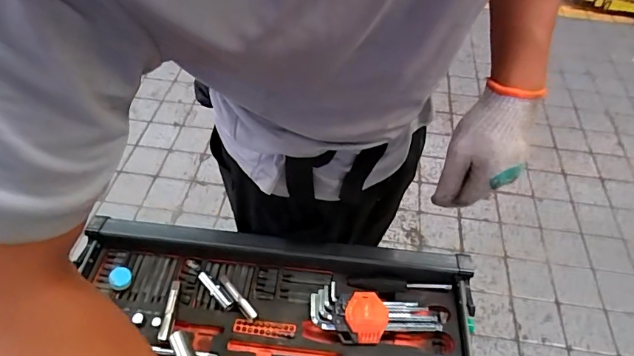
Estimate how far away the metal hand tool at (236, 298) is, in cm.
60.3
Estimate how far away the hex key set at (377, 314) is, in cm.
58.9
